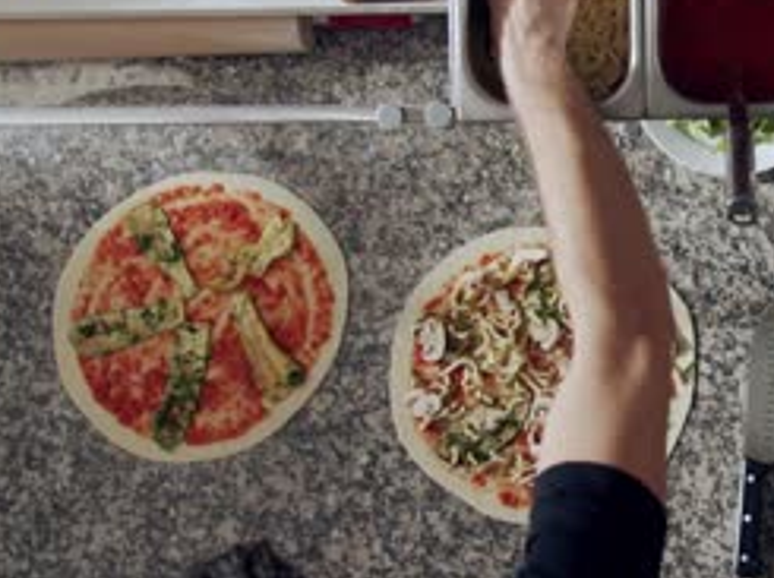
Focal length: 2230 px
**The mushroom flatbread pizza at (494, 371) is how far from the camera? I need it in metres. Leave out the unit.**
2.45

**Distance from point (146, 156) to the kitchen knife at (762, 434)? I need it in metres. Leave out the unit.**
0.76

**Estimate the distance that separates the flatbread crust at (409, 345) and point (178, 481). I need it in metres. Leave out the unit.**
0.29

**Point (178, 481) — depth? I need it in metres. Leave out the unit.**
2.45

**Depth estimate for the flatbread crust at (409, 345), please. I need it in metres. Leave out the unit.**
2.46

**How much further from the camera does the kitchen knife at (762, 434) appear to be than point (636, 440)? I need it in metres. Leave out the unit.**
0.42

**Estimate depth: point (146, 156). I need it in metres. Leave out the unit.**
2.51

